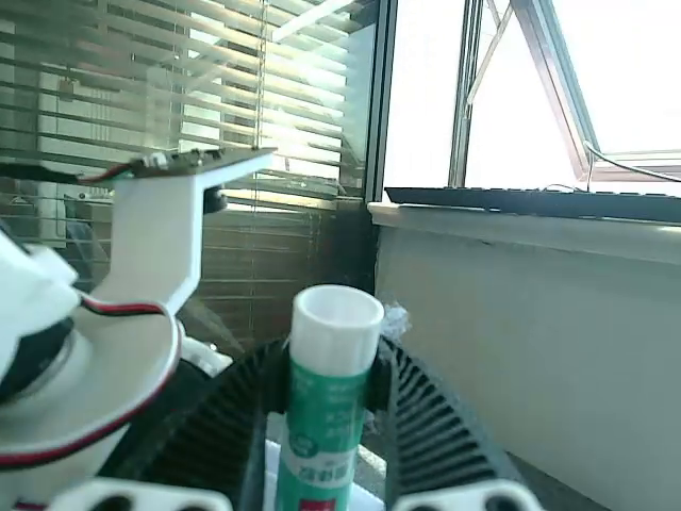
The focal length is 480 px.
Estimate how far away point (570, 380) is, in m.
0.482
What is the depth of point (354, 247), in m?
0.747
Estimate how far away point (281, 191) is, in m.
0.692
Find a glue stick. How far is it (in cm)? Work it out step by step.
Location: (324, 426)
Edge pixels: (288, 395), (364, 406)
Size in the image = √((364 - 288)² + (406 - 395)²) = 77 px
True size ≈ 1.8 cm
Depth = focal length × true size / size in the image = 480 × 1.8 / 77 = 11.2 cm
